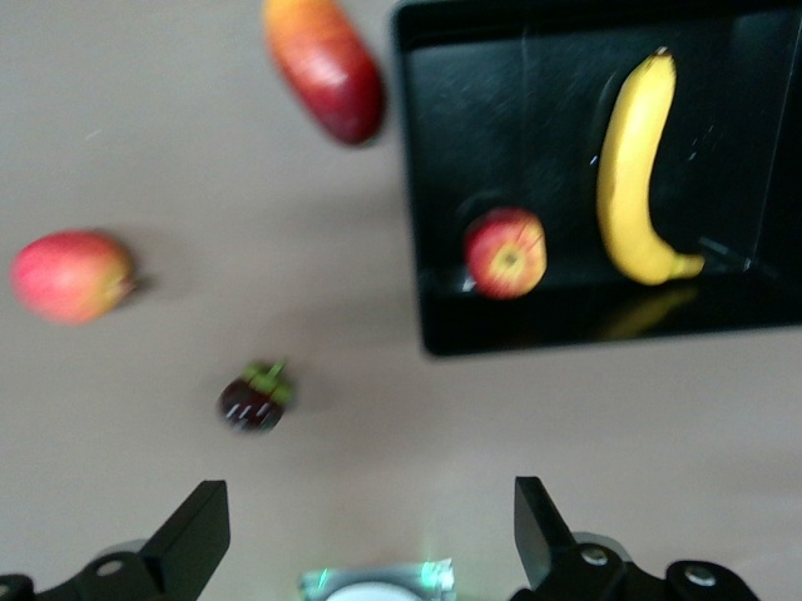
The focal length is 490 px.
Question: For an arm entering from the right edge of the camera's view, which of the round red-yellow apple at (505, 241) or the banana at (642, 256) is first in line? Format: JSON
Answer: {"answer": "the banana"}

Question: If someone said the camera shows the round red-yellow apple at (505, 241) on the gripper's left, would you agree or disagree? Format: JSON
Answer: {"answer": "disagree"}

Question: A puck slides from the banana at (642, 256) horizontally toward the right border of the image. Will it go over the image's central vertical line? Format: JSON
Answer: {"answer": "no"}

